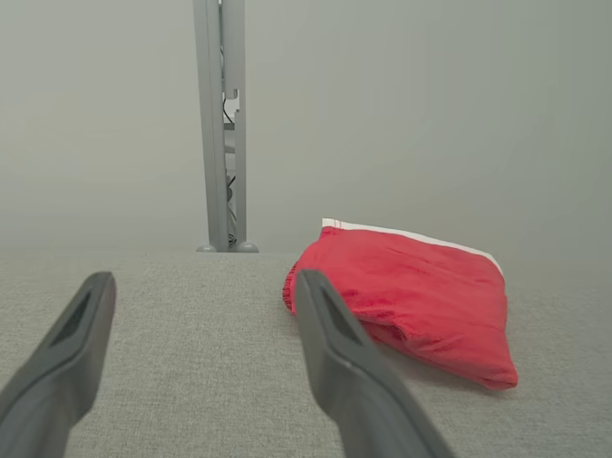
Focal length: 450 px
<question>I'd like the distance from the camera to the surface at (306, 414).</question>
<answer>265 millimetres</answer>
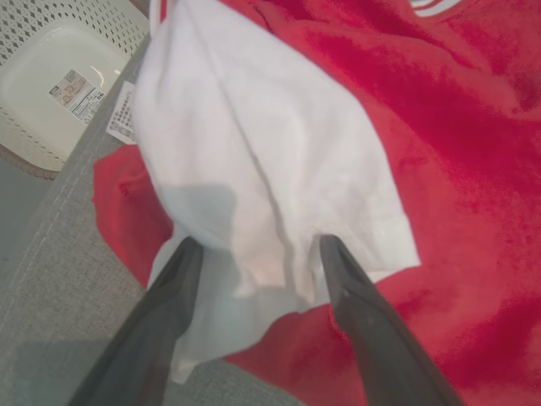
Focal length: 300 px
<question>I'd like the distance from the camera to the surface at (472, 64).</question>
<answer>126 millimetres</answer>
